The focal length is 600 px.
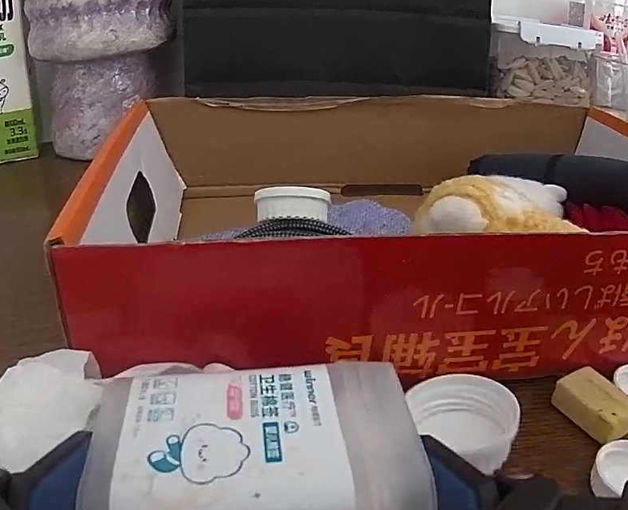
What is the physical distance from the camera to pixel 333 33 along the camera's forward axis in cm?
47.6

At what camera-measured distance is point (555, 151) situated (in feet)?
1.412

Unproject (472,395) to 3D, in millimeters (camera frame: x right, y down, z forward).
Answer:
(52, 45, 186)

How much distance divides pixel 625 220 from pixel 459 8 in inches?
10.10

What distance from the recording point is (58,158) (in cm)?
51.6

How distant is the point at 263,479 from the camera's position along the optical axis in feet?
0.404

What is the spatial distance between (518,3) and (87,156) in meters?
0.464

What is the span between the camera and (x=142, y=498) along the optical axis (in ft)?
0.389

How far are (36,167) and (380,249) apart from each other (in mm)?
419

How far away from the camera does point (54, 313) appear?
0.909 feet

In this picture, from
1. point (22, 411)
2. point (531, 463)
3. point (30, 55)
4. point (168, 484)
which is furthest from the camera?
point (30, 55)

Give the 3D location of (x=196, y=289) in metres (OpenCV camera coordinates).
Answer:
(-0.037, 0.011, 0.185)

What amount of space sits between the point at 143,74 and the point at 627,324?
0.436 metres

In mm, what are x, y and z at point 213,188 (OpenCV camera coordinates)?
(-69, -47, 409)

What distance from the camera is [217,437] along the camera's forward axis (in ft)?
0.432

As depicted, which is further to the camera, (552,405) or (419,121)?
(419,121)

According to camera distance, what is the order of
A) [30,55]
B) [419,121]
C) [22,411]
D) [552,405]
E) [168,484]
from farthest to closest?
[30,55], [419,121], [552,405], [22,411], [168,484]

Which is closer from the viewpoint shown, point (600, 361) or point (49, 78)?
point (600, 361)

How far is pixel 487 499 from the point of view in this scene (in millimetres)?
104

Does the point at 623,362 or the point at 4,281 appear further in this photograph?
the point at 4,281

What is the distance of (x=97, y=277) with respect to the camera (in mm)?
179

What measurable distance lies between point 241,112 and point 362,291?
233 mm

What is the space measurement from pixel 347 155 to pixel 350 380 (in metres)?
0.282
